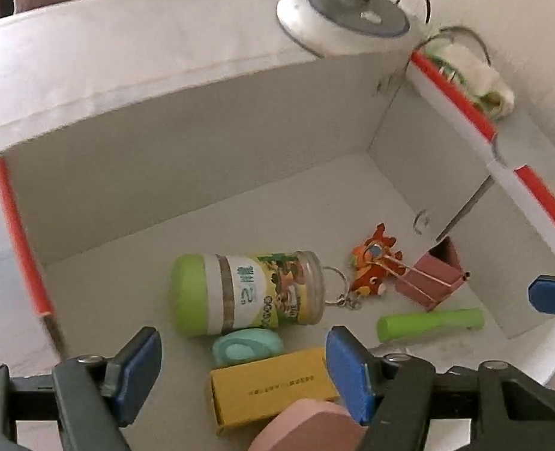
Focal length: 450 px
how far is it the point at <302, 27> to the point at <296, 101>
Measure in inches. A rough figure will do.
9
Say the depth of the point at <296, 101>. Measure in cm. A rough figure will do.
27
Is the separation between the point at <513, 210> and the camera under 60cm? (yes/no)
yes
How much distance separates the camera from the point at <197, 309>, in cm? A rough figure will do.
22
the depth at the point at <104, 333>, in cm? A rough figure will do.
24
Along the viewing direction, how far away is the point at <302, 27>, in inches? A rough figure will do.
17
